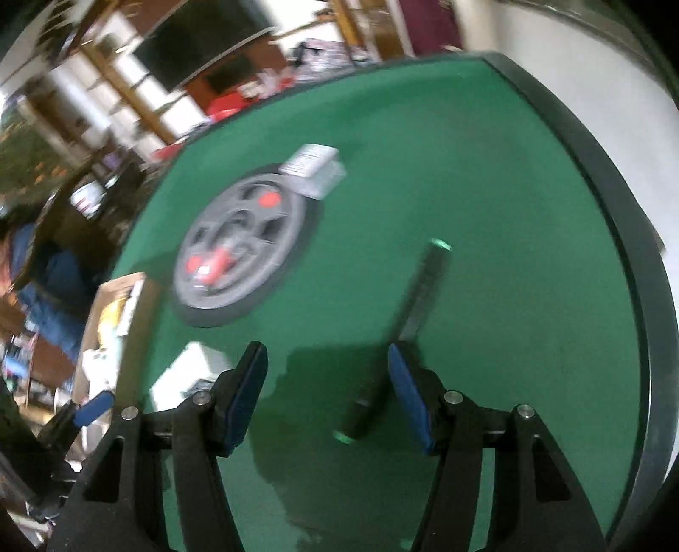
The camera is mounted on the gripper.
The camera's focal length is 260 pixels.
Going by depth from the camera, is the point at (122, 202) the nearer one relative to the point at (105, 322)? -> no
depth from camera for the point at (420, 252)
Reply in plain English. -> Measured from the camera, the point at (420, 252) is 186 millimetres away.
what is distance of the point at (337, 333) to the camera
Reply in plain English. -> The scene depth at the point at (337, 333) is 185 millimetres.
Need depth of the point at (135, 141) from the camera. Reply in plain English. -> The z-distance from the camera to the point at (135, 141) is 2083 millimetres.
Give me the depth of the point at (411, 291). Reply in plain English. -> The z-distance from the camera to the point at (411, 291) is 176 millimetres.
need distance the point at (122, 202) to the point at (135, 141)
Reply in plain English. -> The segment joining the point at (122, 202) and the point at (135, 141) has a length of 1443 millimetres.
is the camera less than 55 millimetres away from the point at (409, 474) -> no
